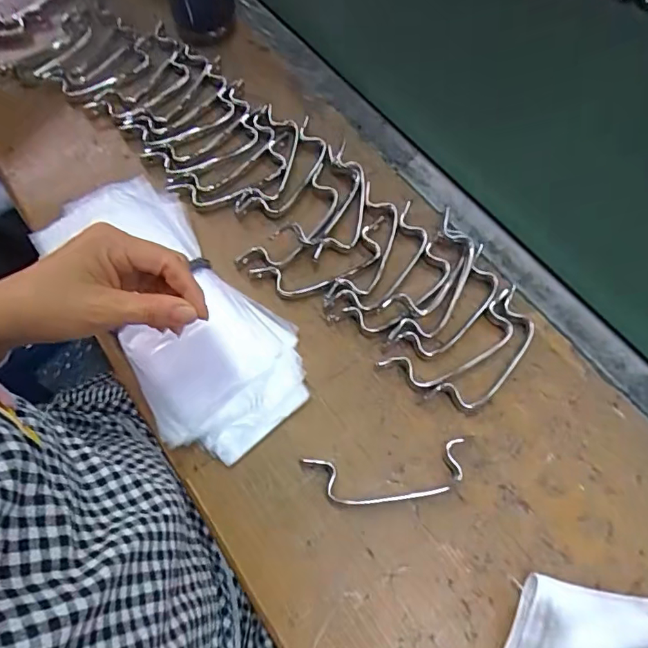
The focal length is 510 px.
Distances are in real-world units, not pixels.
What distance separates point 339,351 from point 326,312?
0.036 meters

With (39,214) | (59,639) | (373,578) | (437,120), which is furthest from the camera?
(437,120)

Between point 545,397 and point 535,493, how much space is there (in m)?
0.076

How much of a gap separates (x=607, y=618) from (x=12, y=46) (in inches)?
30.77

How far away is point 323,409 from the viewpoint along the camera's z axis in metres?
0.402

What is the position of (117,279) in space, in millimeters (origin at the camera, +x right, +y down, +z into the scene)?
(-130, -28, 325)

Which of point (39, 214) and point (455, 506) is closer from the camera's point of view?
point (455, 506)

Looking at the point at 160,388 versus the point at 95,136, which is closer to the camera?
the point at 160,388

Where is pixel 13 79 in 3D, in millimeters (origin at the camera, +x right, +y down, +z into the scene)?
(-347, -273, 574)

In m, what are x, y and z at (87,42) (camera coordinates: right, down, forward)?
(-0.278, -0.332, 0.607)

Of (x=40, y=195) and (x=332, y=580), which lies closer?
(x=332, y=580)

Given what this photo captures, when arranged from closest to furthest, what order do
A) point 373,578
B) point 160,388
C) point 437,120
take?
1. point 373,578
2. point 160,388
3. point 437,120

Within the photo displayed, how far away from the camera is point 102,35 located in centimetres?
60.4

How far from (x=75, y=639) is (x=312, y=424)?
223 millimetres

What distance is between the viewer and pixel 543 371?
415mm

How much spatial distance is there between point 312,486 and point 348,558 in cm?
5.5

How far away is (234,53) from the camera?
0.567 meters

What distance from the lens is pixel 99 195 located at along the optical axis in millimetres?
467

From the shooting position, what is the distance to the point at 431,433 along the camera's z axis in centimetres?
39.5

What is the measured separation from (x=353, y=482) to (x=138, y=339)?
203 millimetres

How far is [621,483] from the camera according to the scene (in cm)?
37.6

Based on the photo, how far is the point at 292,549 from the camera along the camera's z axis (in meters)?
0.365

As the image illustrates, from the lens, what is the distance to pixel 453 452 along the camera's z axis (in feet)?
1.262
